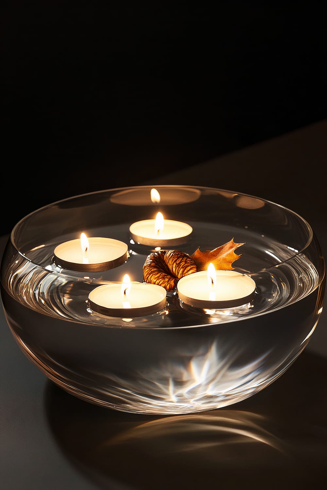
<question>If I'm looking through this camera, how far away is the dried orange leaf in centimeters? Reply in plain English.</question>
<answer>That's 47.7cm.</answer>
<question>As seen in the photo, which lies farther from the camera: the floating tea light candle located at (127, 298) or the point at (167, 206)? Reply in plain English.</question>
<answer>The point at (167, 206), I'd say.</answer>
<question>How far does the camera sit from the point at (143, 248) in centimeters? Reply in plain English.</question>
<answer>51.9cm from the camera.</answer>
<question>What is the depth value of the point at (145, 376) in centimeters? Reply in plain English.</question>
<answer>About 37.3cm from the camera.</answer>
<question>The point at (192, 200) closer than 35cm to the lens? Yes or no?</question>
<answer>No.</answer>
